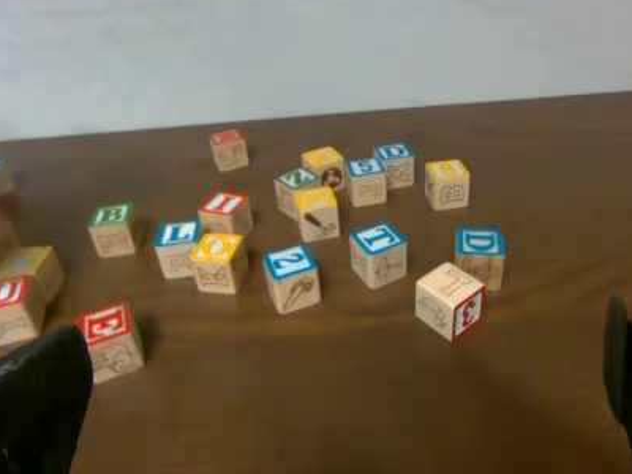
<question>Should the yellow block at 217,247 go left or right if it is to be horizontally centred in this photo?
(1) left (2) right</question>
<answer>2</answer>
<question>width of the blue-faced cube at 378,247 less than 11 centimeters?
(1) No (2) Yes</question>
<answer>2</answer>
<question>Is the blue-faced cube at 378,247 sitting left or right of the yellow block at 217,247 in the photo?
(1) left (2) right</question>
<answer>2</answer>
